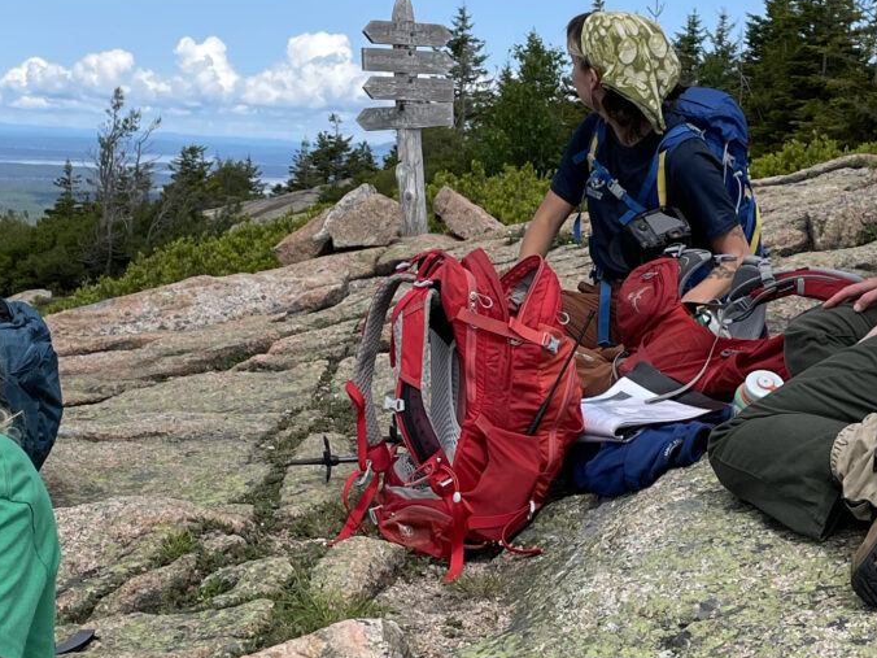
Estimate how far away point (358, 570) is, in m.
5.40
